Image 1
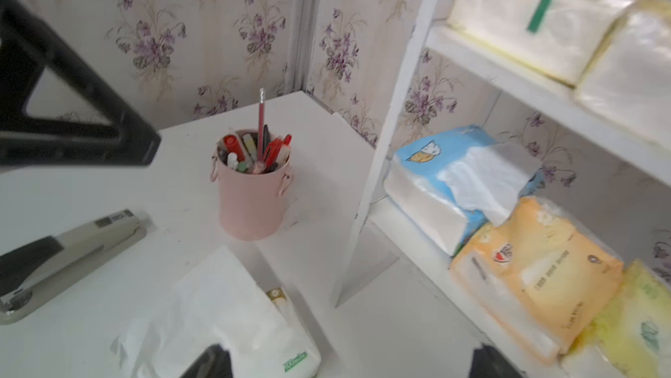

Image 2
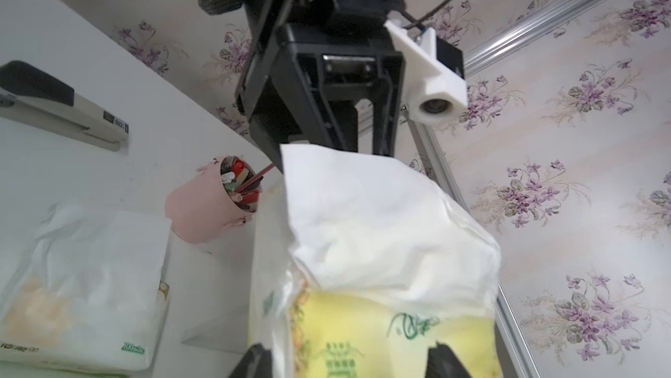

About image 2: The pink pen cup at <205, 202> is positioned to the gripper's left.
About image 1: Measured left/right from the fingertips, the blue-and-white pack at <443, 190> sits 8.7 centimetres to the right.
